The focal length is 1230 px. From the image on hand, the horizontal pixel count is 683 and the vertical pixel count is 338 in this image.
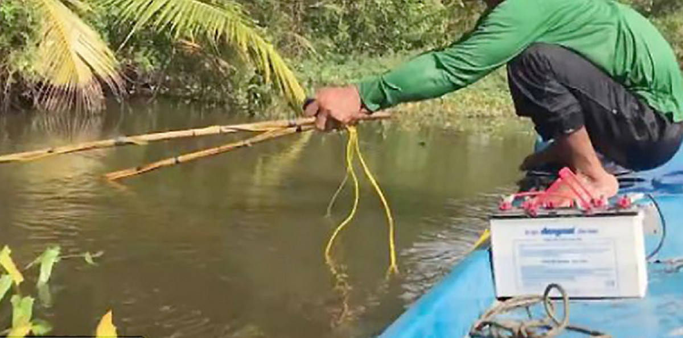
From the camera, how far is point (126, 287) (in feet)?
16.6

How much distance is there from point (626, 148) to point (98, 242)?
2.73 meters

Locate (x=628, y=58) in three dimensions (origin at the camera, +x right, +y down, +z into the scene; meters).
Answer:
(0.89, -0.34, 3.82)

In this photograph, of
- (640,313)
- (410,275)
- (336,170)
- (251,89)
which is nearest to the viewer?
(640,313)

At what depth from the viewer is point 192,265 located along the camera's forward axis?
17.9 feet

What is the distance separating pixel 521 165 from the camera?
4824 mm

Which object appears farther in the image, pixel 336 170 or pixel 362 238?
pixel 336 170

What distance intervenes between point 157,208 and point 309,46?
324 inches

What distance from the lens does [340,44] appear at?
15.5 m

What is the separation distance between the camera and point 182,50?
41.5ft

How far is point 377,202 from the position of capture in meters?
6.95

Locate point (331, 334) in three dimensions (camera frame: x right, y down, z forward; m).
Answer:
(-0.04, 0.62, 4.56)

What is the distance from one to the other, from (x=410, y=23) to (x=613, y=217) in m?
12.8

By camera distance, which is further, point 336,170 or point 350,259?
point 336,170

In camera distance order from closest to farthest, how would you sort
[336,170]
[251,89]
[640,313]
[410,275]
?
[640,313] → [410,275] → [336,170] → [251,89]

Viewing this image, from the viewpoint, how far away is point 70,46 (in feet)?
31.0

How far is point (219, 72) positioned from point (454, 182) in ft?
17.9

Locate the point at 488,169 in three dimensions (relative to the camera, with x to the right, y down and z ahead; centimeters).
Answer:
(101, 0, 848)

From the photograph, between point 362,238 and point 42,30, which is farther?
point 42,30

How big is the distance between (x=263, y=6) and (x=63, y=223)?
8626 mm

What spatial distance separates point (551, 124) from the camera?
12.3 ft

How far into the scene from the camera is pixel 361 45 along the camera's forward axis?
15703 millimetres

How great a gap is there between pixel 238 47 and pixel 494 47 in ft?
24.2
